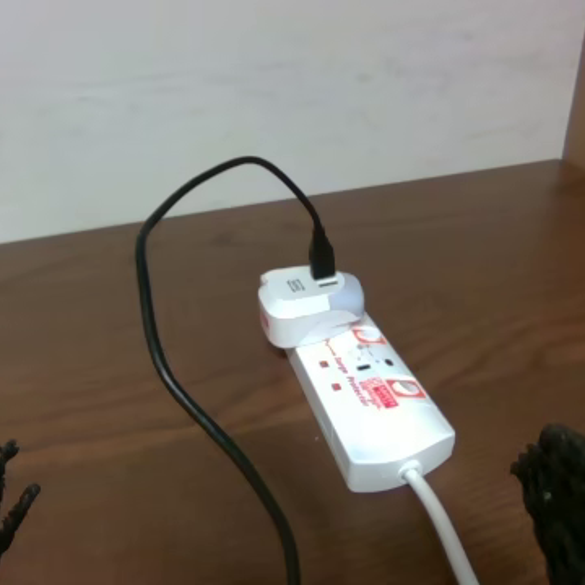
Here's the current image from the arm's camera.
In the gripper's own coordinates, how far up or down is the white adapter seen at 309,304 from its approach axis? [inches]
down 3.2
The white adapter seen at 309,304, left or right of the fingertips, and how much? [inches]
right 1.4
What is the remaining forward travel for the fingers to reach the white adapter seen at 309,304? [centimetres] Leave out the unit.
24.0
